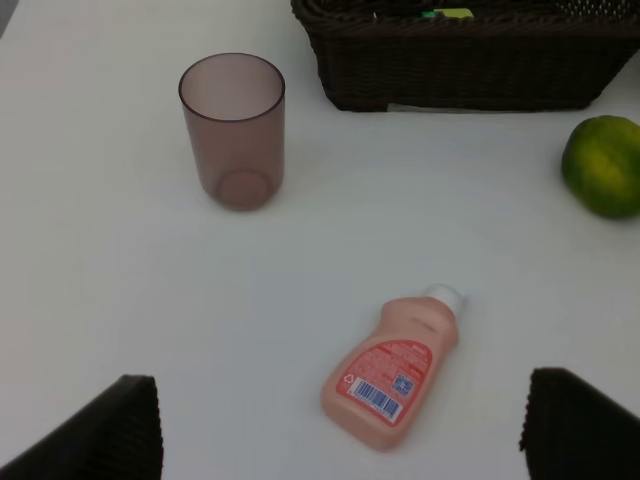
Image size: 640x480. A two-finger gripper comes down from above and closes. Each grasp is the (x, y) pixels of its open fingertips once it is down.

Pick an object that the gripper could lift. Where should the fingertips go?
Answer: [[169, 122], [300, 114]]

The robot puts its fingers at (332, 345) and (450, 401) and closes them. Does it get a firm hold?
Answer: Yes

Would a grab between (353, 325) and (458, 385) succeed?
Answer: Yes

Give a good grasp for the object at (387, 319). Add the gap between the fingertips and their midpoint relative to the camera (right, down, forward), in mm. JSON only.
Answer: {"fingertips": [[354, 331], [451, 391]], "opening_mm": 72, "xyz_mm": [49, 75, 391]}

